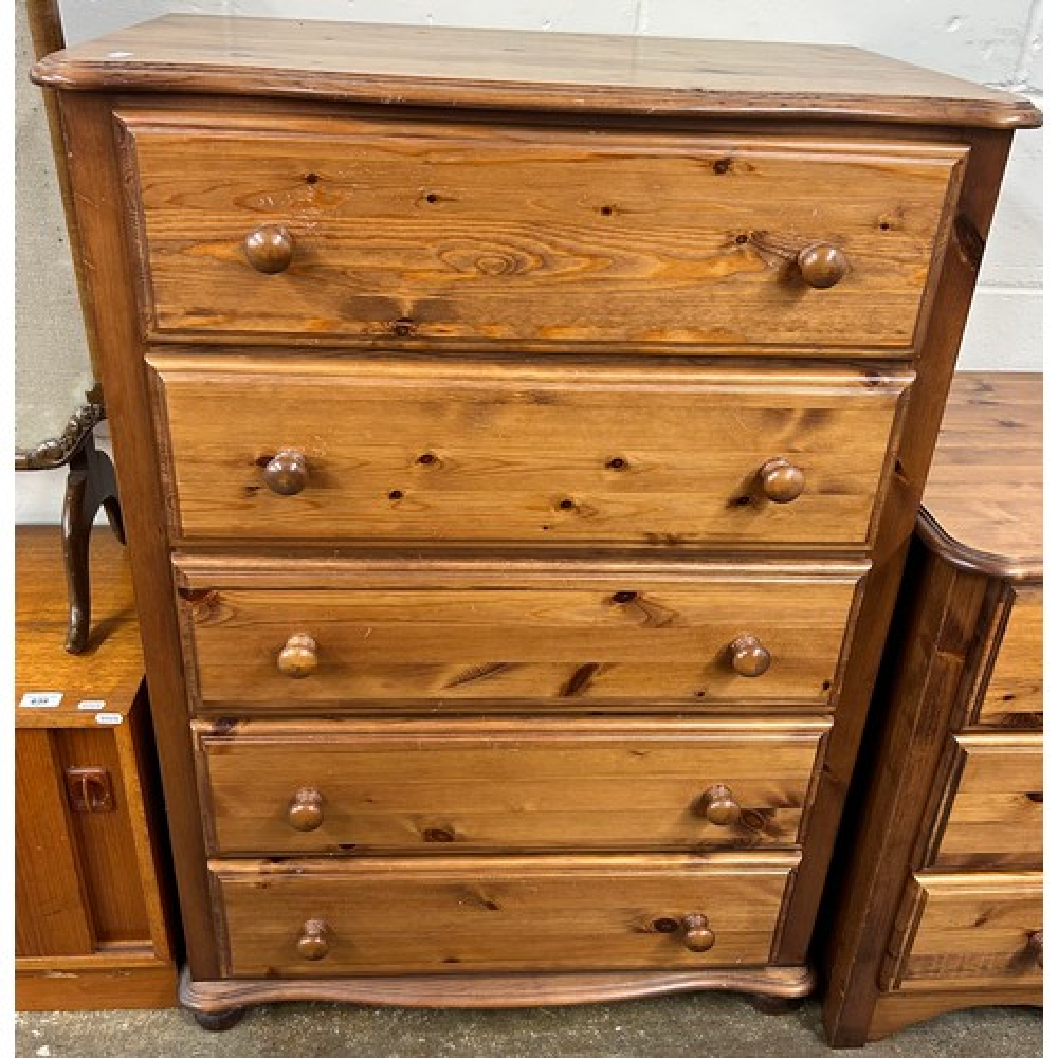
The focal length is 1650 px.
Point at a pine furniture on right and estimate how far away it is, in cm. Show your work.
Pixel: (951, 741)
Edges: (913, 1020), (1001, 379)
Size in pixels = √((1001 - 913)² + (1020 - 379)²) = 647 px
Actual size ≈ 75.5 cm
Distance from the camera = focal length · actual size / size in pixels = 1650 · 75.5 / 647 = 192.5 cm
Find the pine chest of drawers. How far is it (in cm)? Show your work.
Pixel: (511, 483)
Edges: (477, 999), (544, 43)
Size in pixels = √((544 - 477)² + (999 - 43)²) = 958 px
Actual size ≈ 99.7 cm
Distance from the camera = focal length · actual size / size in pixels = 1650 · 99.7 / 958 = 171.7 cm
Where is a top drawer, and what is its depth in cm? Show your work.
Pixel: (532, 231)
Edges: (138, 212), (938, 244)
Size in pixels = √((938 - 138)² + (244 - 212)²) = 801 px
Actual size ≈ 77.9 cm
Distance from the camera = focal length · actual size / size in pixels = 1650 · 77.9 / 801 = 160.5 cm
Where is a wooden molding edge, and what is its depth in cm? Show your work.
Pixel: (491, 987)
Edges: (180, 999), (809, 980)
Size in pixels = √((809 - 180)² + (999 - 980)²) = 629 px
Actual size ≈ 79.0 cm
Distance from the camera = focal length · actual size / size in pixels = 1650 · 79.0 / 629 = 207.2 cm
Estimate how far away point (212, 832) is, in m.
1.922
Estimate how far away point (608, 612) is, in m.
1.800
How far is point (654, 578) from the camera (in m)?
1.784
